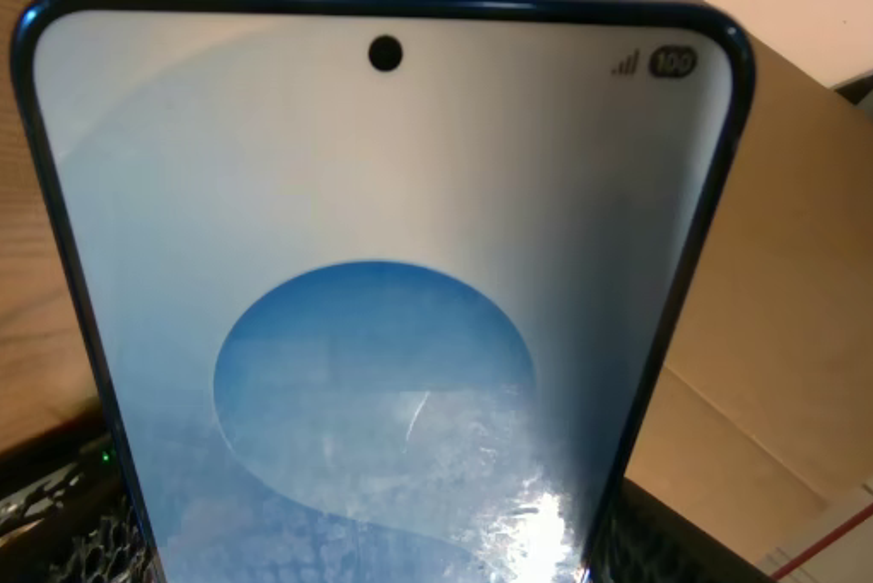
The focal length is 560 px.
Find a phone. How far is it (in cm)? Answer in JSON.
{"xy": [381, 190], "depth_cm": 6.5}
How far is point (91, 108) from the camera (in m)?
0.060
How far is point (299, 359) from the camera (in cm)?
7.5
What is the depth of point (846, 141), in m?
0.721
